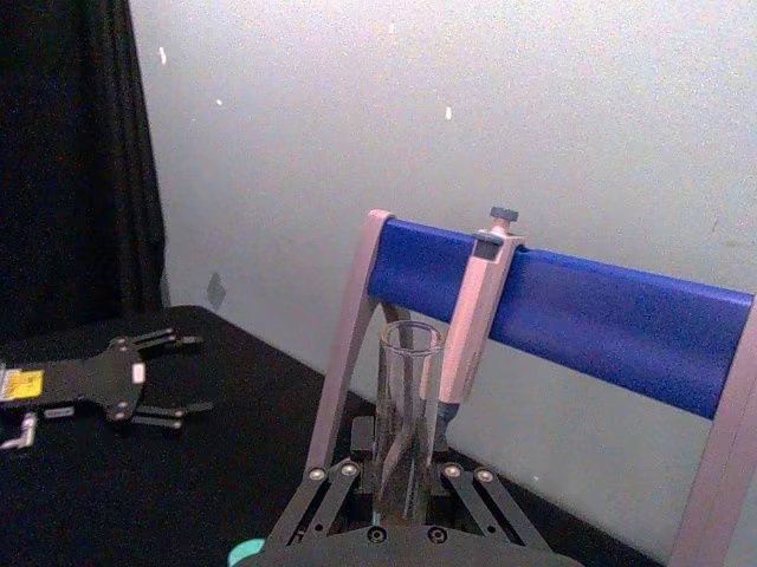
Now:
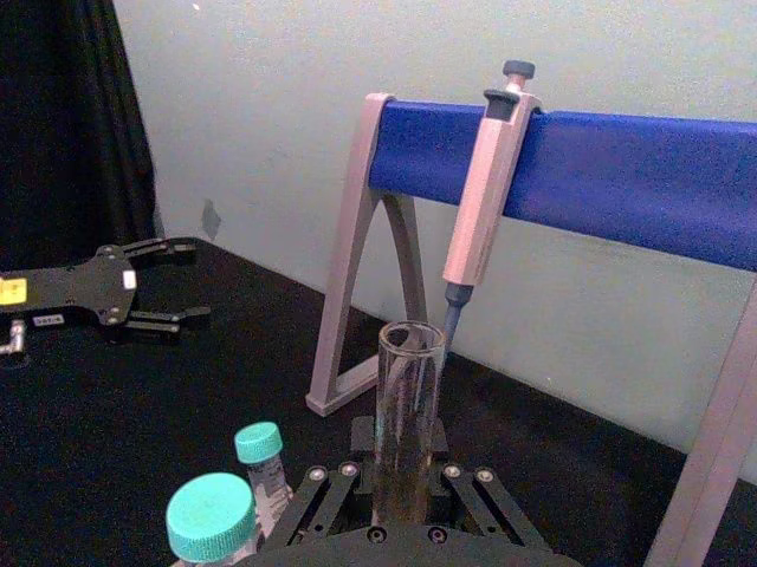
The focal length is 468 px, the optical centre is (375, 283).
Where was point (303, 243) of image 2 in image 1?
[304, 324]
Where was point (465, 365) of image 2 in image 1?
[456, 458]
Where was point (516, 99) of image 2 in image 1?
[500, 243]
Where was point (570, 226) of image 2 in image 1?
[549, 356]
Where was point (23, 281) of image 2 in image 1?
[39, 374]
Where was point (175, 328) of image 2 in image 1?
[178, 424]
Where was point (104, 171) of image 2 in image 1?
[118, 241]
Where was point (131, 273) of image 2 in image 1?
[141, 366]
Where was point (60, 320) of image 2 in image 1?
[70, 412]
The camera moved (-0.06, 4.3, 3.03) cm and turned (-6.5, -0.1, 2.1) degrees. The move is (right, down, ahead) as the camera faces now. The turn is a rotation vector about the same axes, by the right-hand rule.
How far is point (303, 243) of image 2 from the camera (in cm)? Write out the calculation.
Same point in image 1: (304, 324)
Lens distortion: small
Without the rotation = (304, 324) rotated by (6.5, 0.1, -2.1) degrees = (306, 273)
Disparity in y = 273 - 243 = 30 px
Pixels from centre = 273 - 283 = -10 px
Depth = (focal length * move down - pixels from centre * move ahead) / disparity = (468 * 4.3 - (-10) * 3.03) / 30 = (2012.4 - (-30.3)) / 30 = 2042.7 / 30 = 68.1 cm
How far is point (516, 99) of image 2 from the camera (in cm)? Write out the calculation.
Same point in image 1: (500, 243)
Lens distortion: small
Without the rotation = (500, 243) rotated by (6.5, 0.1, -2.1) degrees = (500, 184)
Disparity in y = 184 - 99 = 85 px
Pixels from centre = 184 - 283 = -99 px
Depth = (focal length * move down - pixels from centre * move ahead) / disparity = (468 * 4.3 - (-99) * 3.03) / 85 = (2012.4 - (-299.97)) / 85 = 2312.37 / 85 = 27.2 cm
